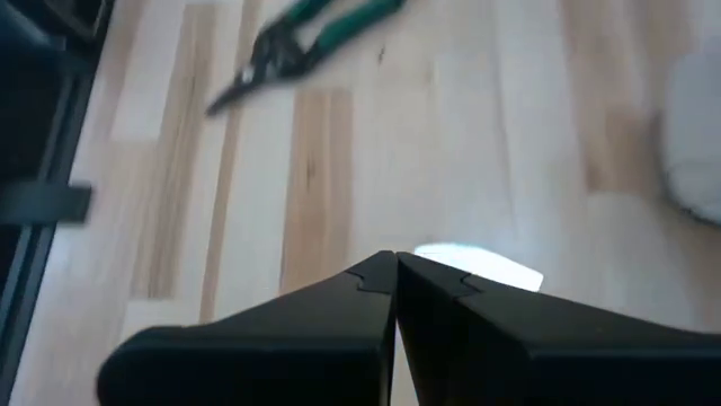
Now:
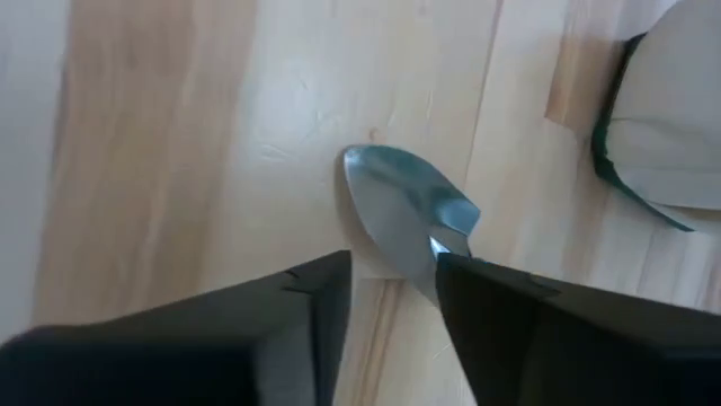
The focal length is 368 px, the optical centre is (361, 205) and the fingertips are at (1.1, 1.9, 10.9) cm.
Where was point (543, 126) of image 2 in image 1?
[590, 201]
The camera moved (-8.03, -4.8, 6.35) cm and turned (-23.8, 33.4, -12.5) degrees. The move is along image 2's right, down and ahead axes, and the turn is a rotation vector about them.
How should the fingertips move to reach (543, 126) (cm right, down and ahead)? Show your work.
Match in image 1: (590, 201)
Lens distortion: small
Without the rotation = (590, 201) rotated by (23.8, -33.4, 12.5) degrees = (369, 73)
Shift in x = 369 − 543 = -174 px
Pixels from centre = 369 − 361 = 8 px
Depth = (focal length × move right − pixels from centre × move ahead) / shift = (368 × (-8.03) − 8 × 6.35) / (-174) = (-2955.04 − 50.8) / (-174) = -3005.84 / (-174) = 17.3 cm
Right of the camera = (x − centre x) × depth / focal length = (543 − 361) × 17.3 / 368 = 8.6 cm
Down from the camera = (y − centre y) × depth / focal length = (126 − 205) × 17.3 / 368 = -3.7 cm
Offset = (right, down, depth) − fingertips = (8.6, -3.7, 17.3) − (1.1, 1.9, 10.9) = (7.5, -5.6, 6.4) cm
Is that point where the fingertips would close? no
